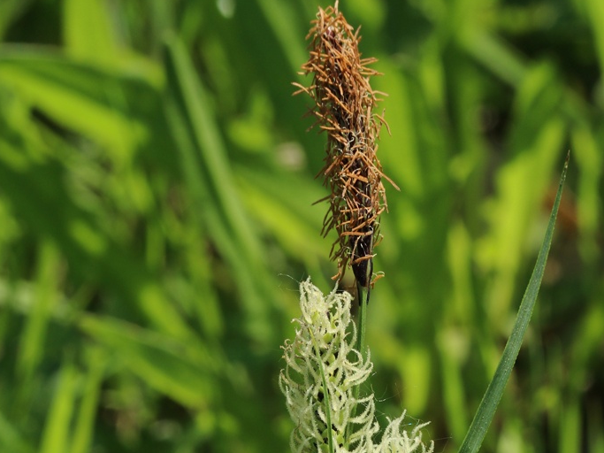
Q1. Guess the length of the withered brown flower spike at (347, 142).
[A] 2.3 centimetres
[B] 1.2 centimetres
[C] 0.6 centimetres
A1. [A] 2.3 centimetres

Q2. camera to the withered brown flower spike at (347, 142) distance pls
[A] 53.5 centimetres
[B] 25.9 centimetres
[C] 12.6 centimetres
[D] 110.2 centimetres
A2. [C] 12.6 centimetres

